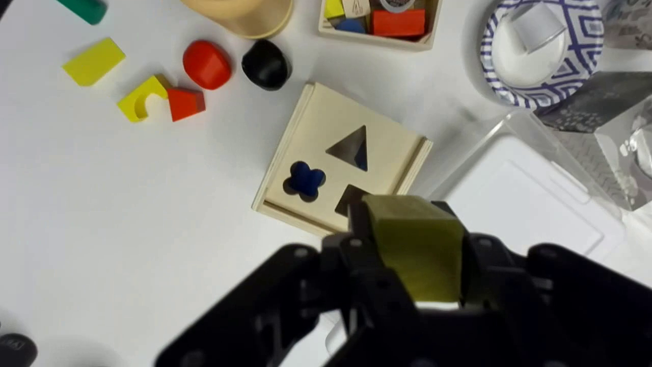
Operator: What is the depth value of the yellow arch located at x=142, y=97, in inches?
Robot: about 18.1 inches
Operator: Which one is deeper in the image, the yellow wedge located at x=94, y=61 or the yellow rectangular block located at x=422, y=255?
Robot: the yellow wedge
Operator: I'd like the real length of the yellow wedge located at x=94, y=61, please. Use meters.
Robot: about 0.067 meters
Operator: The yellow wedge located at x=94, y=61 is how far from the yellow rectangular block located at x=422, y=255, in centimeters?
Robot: about 48.6 centimeters
